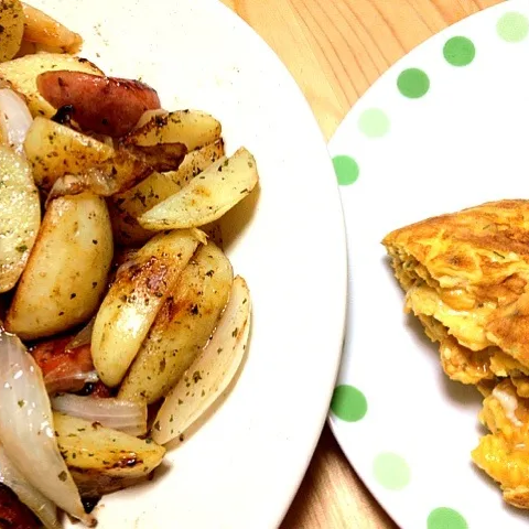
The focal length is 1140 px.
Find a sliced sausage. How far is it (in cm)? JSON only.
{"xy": [99, 99], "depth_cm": 41.9}
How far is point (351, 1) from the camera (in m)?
0.527
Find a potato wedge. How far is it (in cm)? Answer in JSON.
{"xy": [207, 368], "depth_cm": 39.3}
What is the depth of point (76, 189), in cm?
38.8
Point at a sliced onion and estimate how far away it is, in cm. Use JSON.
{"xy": [25, 419], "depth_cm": 37.9}
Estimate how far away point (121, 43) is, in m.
0.460
